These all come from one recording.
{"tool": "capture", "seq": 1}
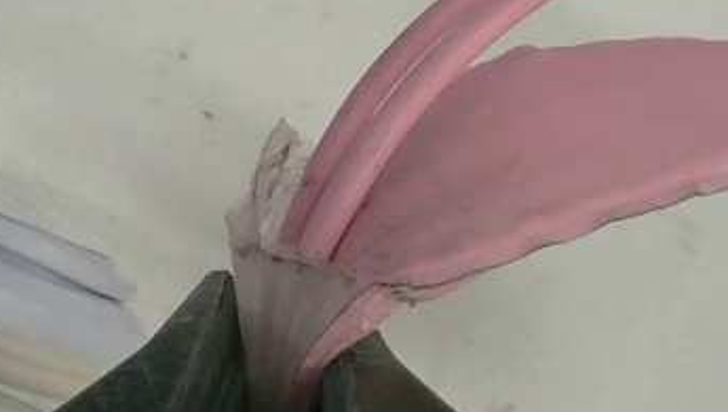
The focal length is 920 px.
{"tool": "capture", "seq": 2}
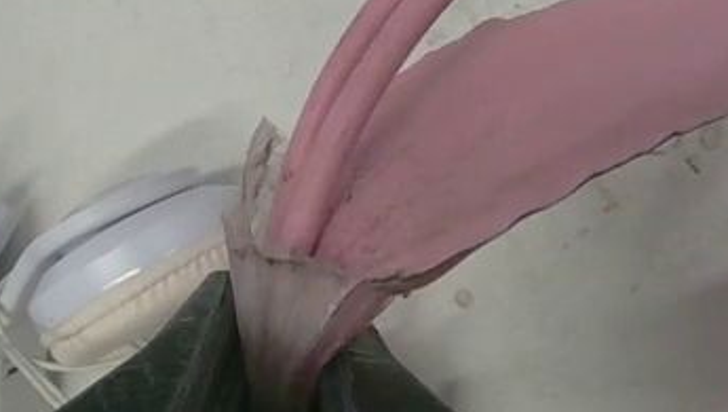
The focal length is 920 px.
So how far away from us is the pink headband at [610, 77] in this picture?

Approx. 126 mm.

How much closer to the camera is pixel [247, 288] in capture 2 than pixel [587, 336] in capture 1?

373 mm.

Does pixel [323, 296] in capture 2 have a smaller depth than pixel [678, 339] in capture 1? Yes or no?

Yes.

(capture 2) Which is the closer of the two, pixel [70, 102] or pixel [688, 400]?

Pixel [688, 400].

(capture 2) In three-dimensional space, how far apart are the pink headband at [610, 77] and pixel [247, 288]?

Approx. 57 mm.

